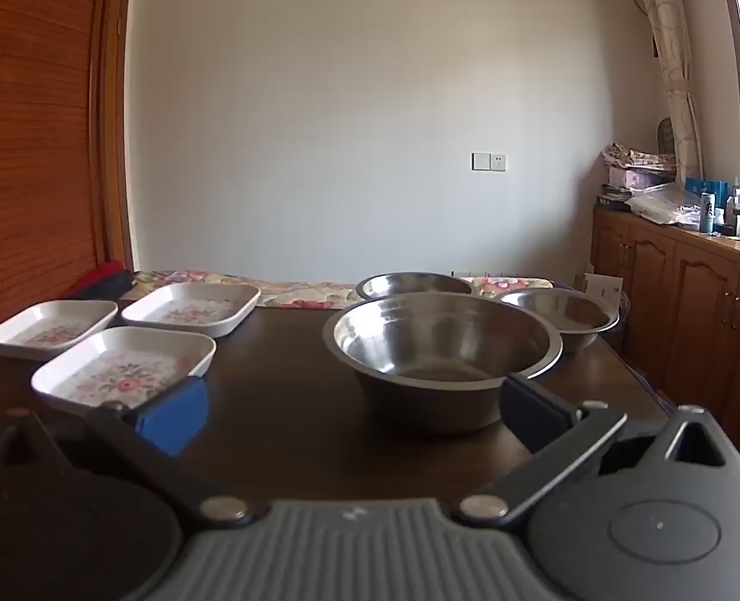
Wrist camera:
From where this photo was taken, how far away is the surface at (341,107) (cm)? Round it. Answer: 192
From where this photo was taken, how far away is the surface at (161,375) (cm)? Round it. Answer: 32
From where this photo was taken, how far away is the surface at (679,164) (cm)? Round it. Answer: 152
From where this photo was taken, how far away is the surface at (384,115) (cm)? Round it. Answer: 192
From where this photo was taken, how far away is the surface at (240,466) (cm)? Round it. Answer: 24
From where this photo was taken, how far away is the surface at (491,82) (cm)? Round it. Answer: 184
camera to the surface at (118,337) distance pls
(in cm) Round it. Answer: 36
